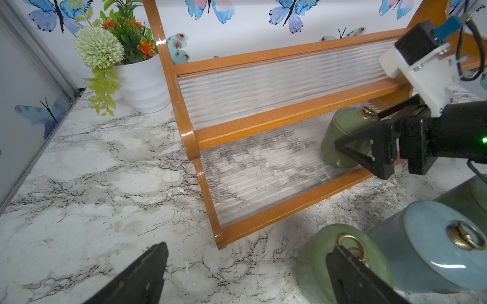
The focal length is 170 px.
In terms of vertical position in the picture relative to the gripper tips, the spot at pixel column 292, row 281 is further down.
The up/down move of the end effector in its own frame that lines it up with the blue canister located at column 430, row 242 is 2 in down.
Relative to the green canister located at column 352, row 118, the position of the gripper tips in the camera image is lower.
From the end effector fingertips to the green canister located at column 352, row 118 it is 10 in.
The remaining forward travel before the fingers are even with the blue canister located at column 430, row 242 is 2 in.
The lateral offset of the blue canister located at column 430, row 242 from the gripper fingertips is 7 in to the right.
